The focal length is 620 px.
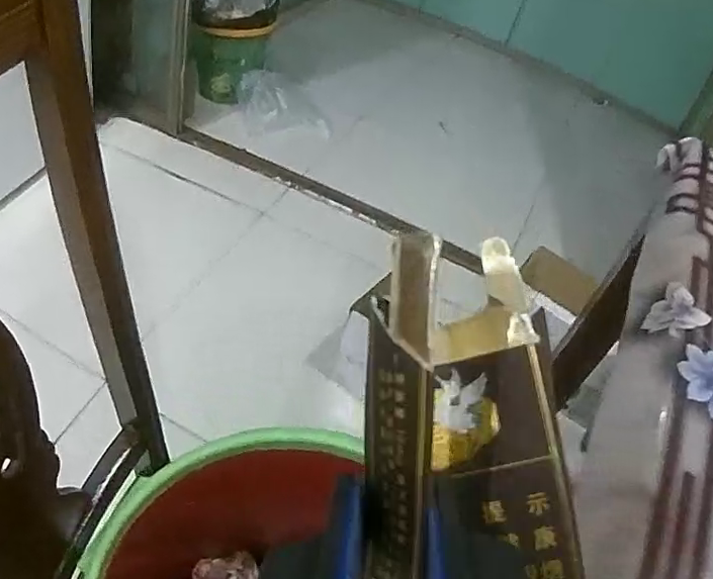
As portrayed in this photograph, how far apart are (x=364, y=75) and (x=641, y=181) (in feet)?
3.475

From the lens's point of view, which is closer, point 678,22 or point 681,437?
point 681,437

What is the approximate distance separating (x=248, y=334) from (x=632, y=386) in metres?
0.976

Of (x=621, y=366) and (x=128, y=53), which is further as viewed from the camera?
(x=128, y=53)

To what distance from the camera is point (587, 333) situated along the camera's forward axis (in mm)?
855

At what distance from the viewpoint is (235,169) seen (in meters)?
1.634

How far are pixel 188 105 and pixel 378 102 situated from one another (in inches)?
24.93

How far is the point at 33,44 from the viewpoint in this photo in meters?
0.307

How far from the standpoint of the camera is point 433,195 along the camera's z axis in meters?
1.710

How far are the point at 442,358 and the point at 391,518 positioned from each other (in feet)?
0.106

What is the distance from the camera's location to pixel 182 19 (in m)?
1.487

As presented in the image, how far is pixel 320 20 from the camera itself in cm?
238.1

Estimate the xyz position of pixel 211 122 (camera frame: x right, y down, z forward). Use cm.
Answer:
(-42.4, -49.0, 174.6)

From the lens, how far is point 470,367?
11.6 cm

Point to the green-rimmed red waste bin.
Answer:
[199, 499]

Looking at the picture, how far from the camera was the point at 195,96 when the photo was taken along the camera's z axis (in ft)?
5.795

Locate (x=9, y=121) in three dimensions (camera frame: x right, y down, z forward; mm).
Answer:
(-842, -416, 1304)

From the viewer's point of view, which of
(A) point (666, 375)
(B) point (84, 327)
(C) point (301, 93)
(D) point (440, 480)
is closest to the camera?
(D) point (440, 480)
